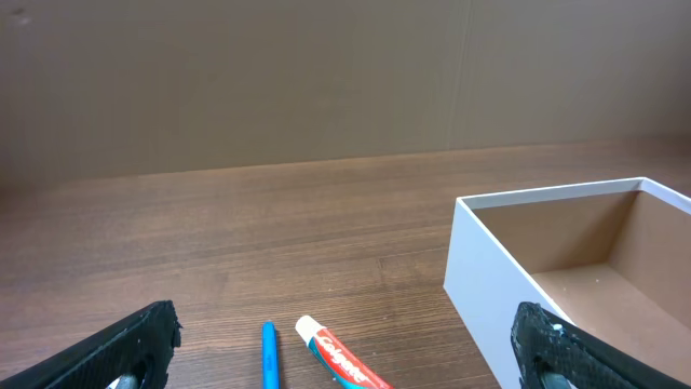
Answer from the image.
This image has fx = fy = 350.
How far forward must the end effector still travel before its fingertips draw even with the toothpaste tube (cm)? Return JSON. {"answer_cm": 11}
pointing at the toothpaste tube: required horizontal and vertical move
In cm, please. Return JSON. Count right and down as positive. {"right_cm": 0, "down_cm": 15}
